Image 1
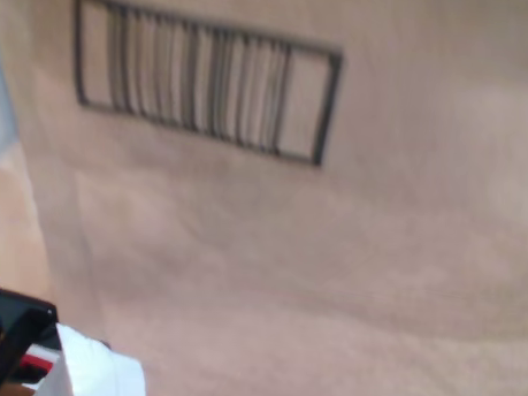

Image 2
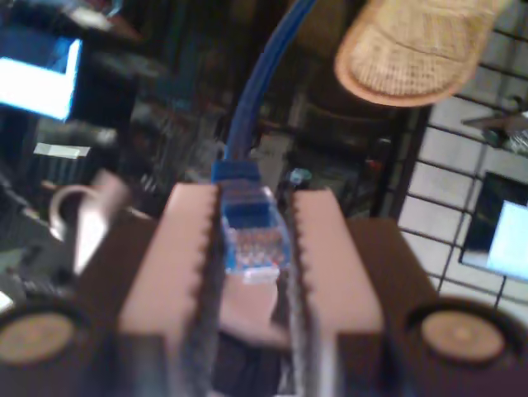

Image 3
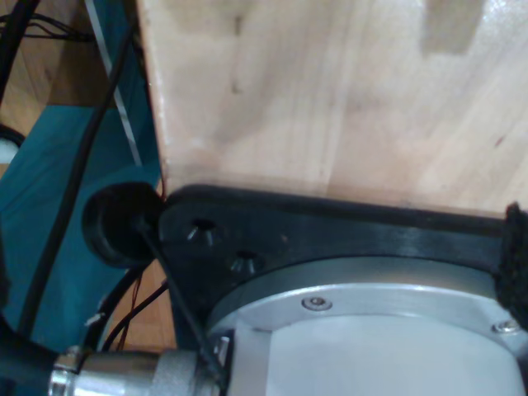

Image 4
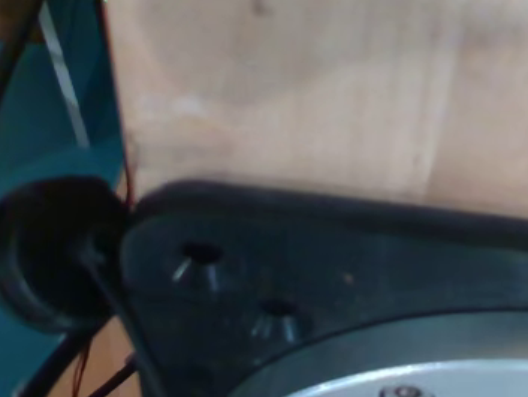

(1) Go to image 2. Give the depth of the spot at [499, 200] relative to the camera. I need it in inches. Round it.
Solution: That's 84 inches.
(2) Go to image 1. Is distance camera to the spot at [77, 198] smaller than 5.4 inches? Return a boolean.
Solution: false
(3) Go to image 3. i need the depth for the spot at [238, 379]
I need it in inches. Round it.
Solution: Maybe 6 inches.
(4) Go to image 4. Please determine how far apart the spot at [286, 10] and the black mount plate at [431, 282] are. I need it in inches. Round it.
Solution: roughly 2 inches
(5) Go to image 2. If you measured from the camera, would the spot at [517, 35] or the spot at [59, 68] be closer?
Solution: The spot at [59, 68].
